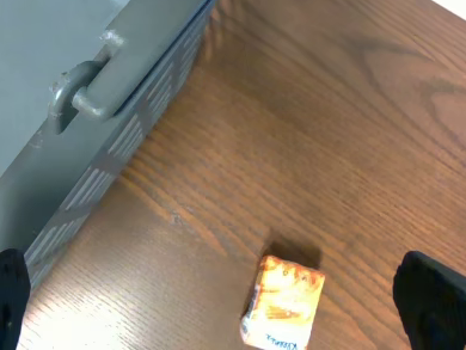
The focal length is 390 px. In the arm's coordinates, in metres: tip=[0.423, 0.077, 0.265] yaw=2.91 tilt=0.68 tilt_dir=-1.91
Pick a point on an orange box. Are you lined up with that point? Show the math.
Orange box: pixel (279, 319)
Going straight down, the gripper lands at: (181, 236)
Offset right in the picture ≈ 0.082 m
Offset up in the picture ≈ -0.066 m
Picture right, in the arm's axes = (cos(yaw), sin(yaw)) = (cos(2.91), sin(2.91)) = (-0.973, 0.230)
Picture up, in the arm's axes = (-sin(yaw), cos(yaw)) = (-0.230, -0.973)
Move = offset right * picture right + offset up * picture up = 0.082 * (-0.973, 0.230) + (-0.066) * (-0.230, -0.973) = (-0.065, 0.083) m
New position = tip + move = (0.423, 0.077) + (-0.065, 0.083) = (0.358, 0.160) m
Length of the move = sqrt((-0.065)^2 + 0.083^2) = 0.105 m
Lined up (within 0.02 m)? 0.105 >= 0.02, so no
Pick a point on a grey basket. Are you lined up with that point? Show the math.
Grey basket: pixel (7, 63)
Going straight down, the gripper lands at: (181, 236)
Offset right in the picture ≈ -0.173 m
Offset up in the picture ≈ 0.160 m
Picture right, in the arm's axes = (cos(yaw), sin(yaw)) = (cos(2.91), sin(2.91)) = (-0.973, 0.230)
Picture up, in the arm's axes = (-sin(yaw), cos(yaw)) = (-0.230, -0.973)
Move = offset right * picture right + offset up * picture up = -0.173 * (-0.973, 0.230) + 0.160 * (-0.230, -0.973) = (0.132, -0.195) m
New position = tip + move = (0.423, 0.077) + (0.132, -0.195) = (0.555, -0.118) m
Length of the move = sqrt(0.132^2 + (-0.195)^2) = 0.235 m
Lined up (within 0.02 m)? 0.235 >= 0.02, so no
